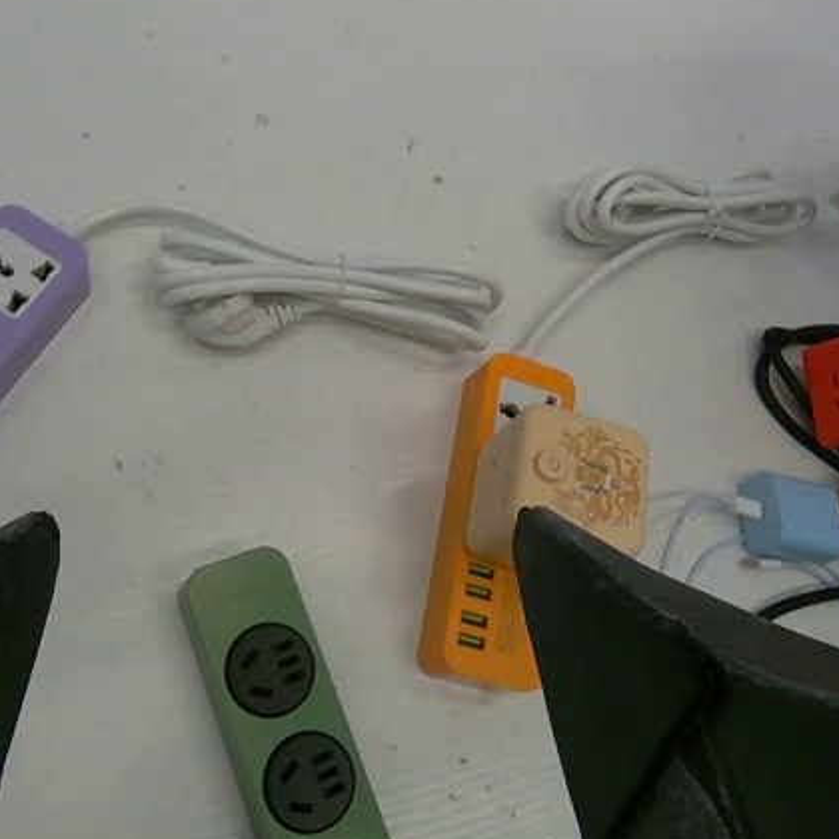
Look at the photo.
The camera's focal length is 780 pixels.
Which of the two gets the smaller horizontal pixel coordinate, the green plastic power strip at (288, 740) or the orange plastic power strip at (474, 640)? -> the green plastic power strip
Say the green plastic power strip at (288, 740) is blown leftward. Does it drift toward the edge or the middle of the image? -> the edge
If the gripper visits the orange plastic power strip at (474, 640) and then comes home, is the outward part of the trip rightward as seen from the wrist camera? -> yes
